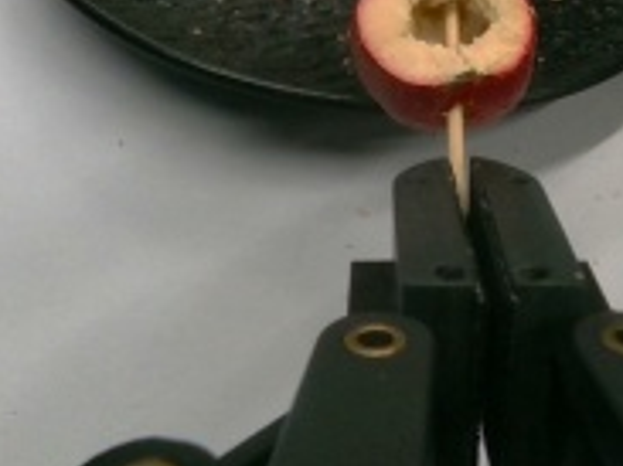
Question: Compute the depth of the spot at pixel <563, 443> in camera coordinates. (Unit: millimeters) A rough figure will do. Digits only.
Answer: 76

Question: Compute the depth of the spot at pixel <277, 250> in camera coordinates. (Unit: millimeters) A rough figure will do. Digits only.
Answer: 169

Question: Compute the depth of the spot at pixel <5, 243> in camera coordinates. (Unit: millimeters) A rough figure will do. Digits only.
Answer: 167

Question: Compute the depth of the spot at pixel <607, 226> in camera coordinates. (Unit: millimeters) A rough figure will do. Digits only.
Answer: 180

